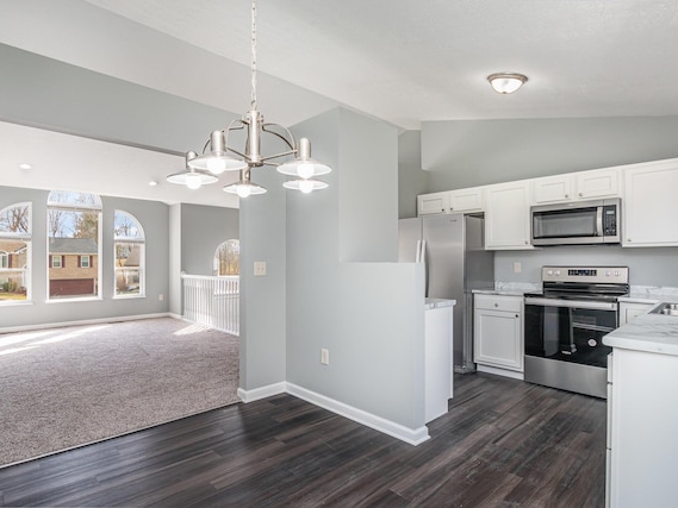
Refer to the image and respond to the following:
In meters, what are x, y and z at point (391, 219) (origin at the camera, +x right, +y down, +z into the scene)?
(0.48, -0.32, 3.63)

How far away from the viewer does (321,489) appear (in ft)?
6.90

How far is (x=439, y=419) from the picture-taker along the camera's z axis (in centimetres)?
303

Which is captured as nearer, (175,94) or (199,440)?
(199,440)

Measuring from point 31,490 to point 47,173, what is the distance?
5.19 metres

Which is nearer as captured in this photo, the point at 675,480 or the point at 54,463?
the point at 675,480

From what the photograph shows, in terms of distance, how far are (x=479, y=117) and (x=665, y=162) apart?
6.08ft

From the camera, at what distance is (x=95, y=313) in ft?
24.7

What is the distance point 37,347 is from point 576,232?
6788 millimetres

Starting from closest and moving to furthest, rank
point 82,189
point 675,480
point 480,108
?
point 675,480 < point 480,108 < point 82,189

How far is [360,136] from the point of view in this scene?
333 centimetres

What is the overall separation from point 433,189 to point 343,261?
2797 millimetres

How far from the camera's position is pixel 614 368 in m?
1.58

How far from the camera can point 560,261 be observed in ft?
13.9

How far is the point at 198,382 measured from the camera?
3907 mm

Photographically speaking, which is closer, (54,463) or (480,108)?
(54,463)

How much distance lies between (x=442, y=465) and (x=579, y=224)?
2.71 m

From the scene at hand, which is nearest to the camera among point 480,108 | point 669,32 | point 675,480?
point 675,480

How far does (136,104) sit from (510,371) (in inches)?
164

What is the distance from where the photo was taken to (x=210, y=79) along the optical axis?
3429mm

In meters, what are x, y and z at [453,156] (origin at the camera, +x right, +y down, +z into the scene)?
(1.50, -1.28, 5.25)

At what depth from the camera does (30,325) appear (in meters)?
6.74

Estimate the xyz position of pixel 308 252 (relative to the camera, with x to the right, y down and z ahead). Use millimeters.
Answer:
(-269, -11, 3436)
